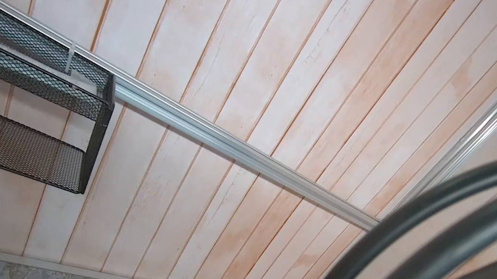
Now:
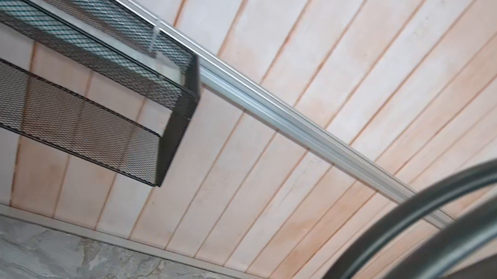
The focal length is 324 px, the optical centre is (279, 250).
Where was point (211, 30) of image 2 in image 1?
[126, 54]
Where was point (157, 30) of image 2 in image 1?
[72, 52]
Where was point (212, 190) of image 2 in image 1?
[144, 206]
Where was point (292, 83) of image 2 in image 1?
[210, 101]
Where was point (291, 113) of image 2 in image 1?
[212, 128]
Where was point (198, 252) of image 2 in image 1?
[136, 272]
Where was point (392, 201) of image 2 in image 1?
[319, 207]
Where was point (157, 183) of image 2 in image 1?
[80, 190]
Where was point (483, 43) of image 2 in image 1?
[368, 65]
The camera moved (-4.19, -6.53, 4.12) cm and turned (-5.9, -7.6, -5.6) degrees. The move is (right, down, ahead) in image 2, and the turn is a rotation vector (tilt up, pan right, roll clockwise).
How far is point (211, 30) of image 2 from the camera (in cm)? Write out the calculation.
In image 1: (126, 54)
Lens distortion: small, but non-square pixels can throw off triangulation
Estimated depth ≈ 44.6 cm
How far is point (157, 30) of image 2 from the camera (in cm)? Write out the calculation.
In image 1: (72, 52)
Lens distortion: small, but non-square pixels can throw off triangulation
Estimated depth ≈ 38.3 cm
